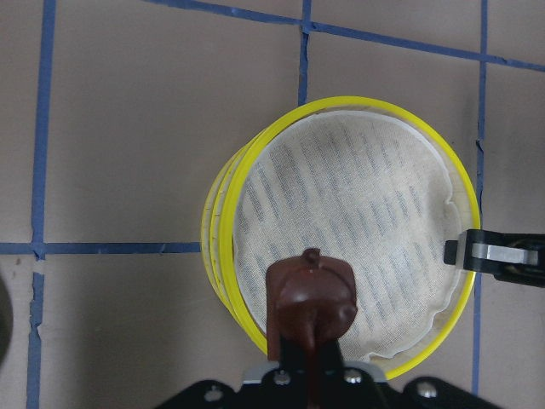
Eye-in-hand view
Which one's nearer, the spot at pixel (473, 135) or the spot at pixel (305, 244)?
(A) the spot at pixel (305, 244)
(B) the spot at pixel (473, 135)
A

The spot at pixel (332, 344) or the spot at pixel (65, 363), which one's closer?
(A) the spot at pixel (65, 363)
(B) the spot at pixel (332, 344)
B

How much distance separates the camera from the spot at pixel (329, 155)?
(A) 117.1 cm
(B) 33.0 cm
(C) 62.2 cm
B

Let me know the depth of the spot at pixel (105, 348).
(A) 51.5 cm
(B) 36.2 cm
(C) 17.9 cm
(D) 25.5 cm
B

